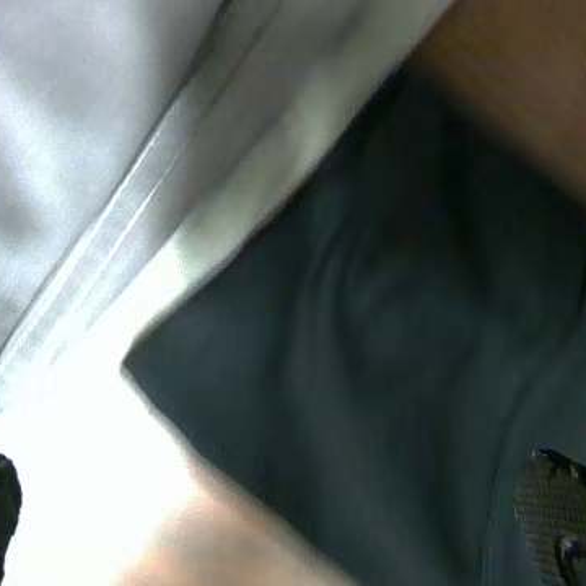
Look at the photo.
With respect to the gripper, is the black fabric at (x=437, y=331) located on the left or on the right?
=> Right.
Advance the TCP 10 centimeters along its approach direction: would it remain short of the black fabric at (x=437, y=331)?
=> No.
